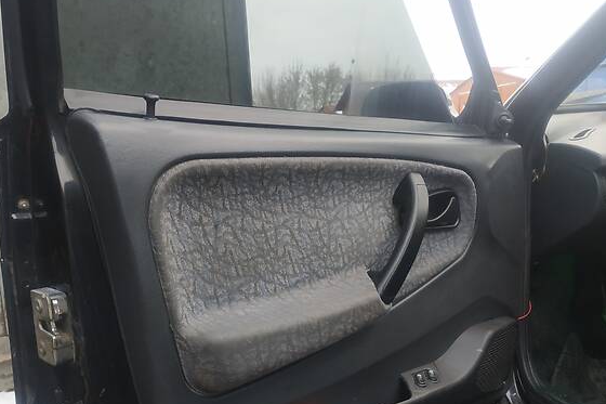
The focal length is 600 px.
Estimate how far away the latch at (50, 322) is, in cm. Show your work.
Endpoints: (48, 287), (58, 365)
Actual size: about 10.3 cm
Size in pixels = sqrt((58 - 48)^2 + (365 - 287)^2) = 79 px
Depth = focal length * actual size / size in pixels = 600 * 10.3 / 79 = 78.2 cm
